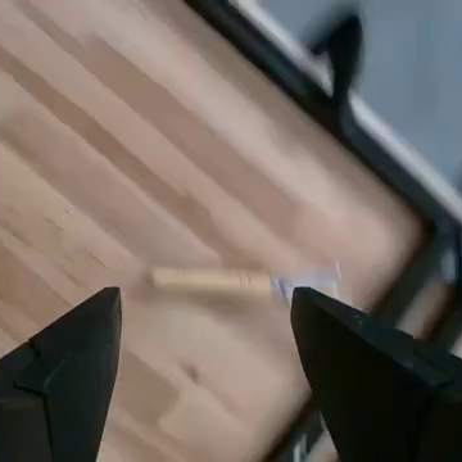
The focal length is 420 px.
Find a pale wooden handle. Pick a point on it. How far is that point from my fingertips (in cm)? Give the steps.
Where the fingertips would meet: pixel (215, 301), depth ~ 10.9 cm
Pale wooden handle: pixel (227, 282), depth ~ 33.7 cm
Forward = object depth - fingertip depth = 33.7 - 10.9 = 22.8 cm
Right of the fingertips ~ 3.2 cm
Down from the fingertips ~ 2.4 cm
Total distance = sqrt(forward**2 + right**2 + down**2) = sqrt(22.8**2 + 3.2**2 + 2.4**2) = 23.1 cm
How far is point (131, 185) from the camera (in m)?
0.331
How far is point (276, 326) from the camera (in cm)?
34.6
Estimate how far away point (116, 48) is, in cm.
33.4
